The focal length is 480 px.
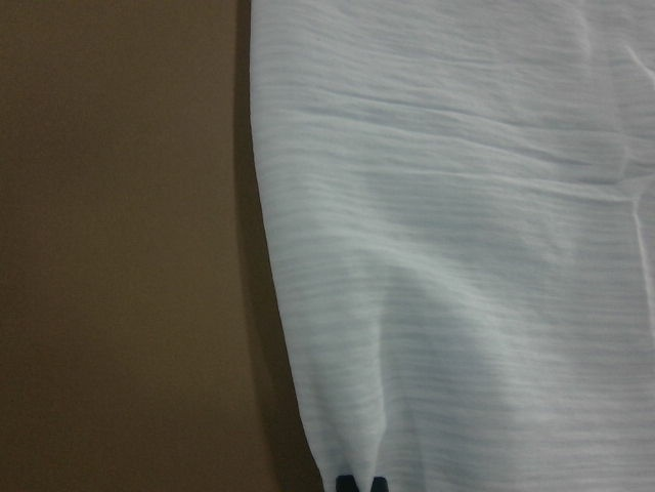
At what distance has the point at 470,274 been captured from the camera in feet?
0.60

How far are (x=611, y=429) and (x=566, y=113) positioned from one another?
13.3cm

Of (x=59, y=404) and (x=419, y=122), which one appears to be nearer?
(x=59, y=404)

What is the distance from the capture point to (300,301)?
0.17 metres

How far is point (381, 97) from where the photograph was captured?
0.19m

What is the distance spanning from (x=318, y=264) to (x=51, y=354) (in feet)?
0.30

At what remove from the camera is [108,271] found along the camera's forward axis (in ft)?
0.54

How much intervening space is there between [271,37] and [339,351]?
12.6 cm

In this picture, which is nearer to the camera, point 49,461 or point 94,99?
point 49,461

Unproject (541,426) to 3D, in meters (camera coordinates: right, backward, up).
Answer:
(0.079, -0.175, -0.066)

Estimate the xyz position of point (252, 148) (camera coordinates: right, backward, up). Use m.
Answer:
(-0.029, -0.184, 0.039)

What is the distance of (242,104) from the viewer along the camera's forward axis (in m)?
0.19

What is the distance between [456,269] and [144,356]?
0.12m

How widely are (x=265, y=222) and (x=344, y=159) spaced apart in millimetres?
40

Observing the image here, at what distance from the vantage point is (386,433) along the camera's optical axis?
16.2 cm

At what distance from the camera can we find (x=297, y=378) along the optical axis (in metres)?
0.16

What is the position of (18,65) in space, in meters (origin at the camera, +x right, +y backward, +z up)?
(-0.114, -0.174, 0.068)

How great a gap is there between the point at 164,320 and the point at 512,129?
0.524 feet

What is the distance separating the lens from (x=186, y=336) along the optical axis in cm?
16.4

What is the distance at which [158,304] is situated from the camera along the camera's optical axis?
165mm

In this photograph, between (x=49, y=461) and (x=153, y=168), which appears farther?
(x=153, y=168)
